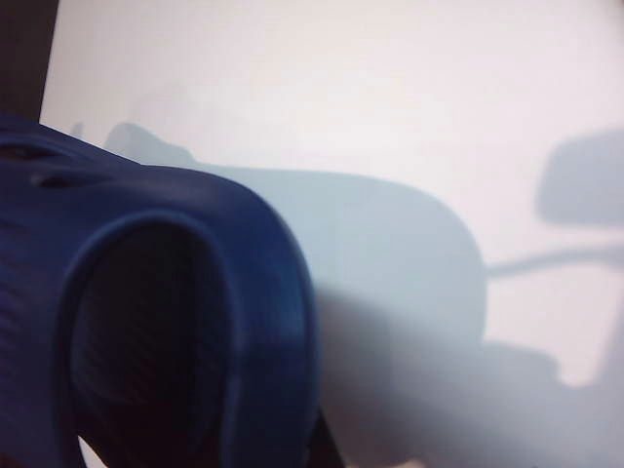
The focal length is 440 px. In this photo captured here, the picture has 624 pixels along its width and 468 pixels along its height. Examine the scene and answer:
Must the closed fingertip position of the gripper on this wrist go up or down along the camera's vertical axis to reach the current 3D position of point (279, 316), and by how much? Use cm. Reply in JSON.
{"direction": "up", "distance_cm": 2.1}

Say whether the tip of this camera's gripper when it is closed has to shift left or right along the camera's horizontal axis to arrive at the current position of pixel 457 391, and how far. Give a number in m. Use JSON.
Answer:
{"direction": "right", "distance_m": 0.055}

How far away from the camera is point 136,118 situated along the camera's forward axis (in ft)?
1.297

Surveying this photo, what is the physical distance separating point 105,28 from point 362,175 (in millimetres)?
444

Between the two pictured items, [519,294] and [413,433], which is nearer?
[519,294]

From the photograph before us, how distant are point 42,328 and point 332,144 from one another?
14.2 centimetres

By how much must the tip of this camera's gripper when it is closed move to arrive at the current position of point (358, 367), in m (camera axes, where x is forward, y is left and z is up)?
(0.082, -0.025, -0.017)

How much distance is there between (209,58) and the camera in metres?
0.305

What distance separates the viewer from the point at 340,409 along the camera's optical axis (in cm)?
18.2

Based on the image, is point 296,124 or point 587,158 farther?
point 296,124

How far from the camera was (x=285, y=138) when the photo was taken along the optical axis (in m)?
0.231

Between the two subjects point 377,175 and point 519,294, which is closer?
point 519,294

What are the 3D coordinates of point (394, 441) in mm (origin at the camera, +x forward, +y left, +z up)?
(162, -28, -76)

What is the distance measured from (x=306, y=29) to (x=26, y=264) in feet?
0.600

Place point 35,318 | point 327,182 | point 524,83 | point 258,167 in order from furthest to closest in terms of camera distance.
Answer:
point 258,167
point 327,182
point 524,83
point 35,318

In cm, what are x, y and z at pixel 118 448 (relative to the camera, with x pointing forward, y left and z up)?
(12.1, 5.4, -5.9)

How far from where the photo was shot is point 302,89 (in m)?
0.226

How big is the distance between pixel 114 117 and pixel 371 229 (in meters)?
0.357

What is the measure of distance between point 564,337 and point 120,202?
121 mm

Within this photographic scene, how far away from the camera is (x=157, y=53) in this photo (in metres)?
0.378

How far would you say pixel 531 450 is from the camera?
0.127m

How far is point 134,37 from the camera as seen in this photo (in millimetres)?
424

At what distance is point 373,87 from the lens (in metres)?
0.189

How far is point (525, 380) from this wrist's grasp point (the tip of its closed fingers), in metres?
0.079

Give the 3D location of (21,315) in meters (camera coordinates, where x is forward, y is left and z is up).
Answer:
(0.094, 0.063, -0.018)

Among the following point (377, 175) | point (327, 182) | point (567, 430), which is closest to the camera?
point (567, 430)

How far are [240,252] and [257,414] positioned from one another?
1.22 inches
